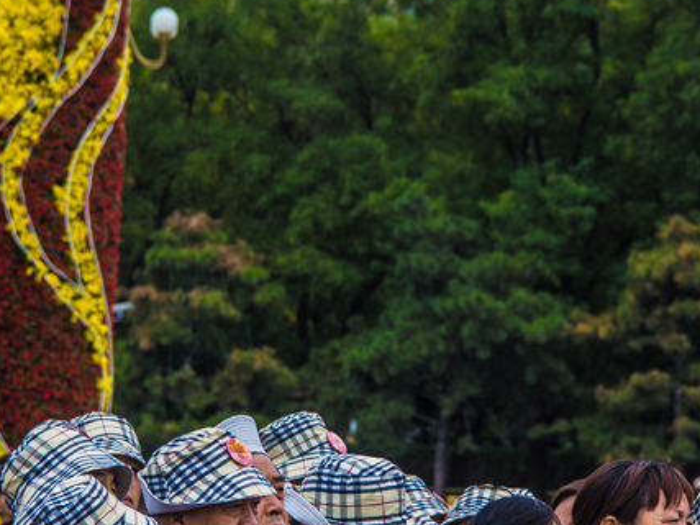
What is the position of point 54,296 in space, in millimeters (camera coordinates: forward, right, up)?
(43769, -3527, -402)

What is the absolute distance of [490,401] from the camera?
58497 mm

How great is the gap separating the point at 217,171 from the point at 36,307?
67.2ft

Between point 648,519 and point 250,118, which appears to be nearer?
point 648,519

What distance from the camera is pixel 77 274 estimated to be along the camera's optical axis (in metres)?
44.1

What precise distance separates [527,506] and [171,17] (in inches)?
1675

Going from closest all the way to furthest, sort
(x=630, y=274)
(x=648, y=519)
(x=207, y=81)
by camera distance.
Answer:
(x=648, y=519), (x=630, y=274), (x=207, y=81)

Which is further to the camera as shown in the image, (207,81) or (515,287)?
(207,81)

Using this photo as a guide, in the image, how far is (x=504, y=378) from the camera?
2246 inches

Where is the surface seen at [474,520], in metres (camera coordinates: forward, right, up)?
(13.69, 0.46, -0.96)

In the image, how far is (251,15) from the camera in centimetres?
6548

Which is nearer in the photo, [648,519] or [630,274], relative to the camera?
[648,519]

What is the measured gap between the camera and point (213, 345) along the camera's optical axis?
60.1m

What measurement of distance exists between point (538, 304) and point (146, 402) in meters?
6.99

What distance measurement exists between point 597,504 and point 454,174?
5098 cm

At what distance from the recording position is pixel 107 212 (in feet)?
146

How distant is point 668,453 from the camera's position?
172ft

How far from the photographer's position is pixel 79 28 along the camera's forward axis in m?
43.4

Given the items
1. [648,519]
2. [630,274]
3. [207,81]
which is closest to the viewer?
[648,519]

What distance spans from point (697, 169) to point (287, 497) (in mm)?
46623

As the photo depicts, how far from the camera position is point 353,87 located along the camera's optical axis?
63940 mm

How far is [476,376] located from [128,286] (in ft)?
31.3

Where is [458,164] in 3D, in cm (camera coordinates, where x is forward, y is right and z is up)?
(6065, 179, 161)
